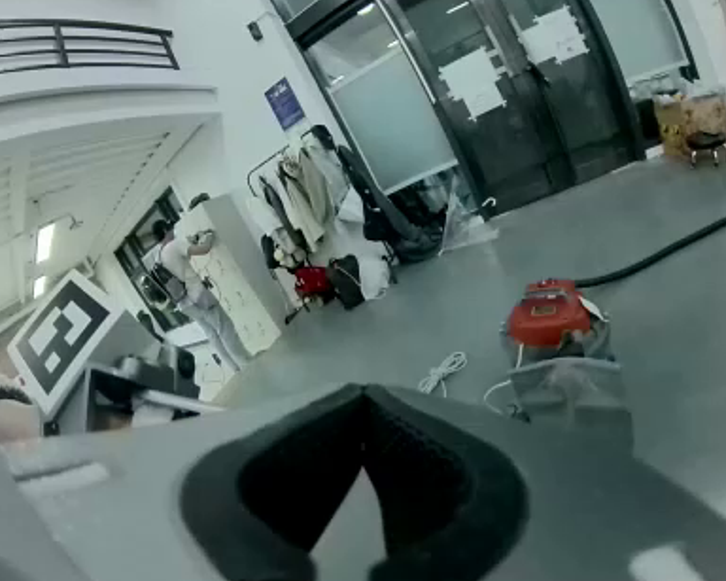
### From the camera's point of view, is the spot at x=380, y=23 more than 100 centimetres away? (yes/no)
Yes

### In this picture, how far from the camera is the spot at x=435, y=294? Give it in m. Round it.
2.00 metres

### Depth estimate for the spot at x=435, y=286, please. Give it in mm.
2079 millimetres

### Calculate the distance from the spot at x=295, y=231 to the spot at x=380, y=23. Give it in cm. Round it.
219 centimetres

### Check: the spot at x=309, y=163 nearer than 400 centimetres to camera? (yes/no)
Yes

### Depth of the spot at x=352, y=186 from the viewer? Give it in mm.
2346 millimetres

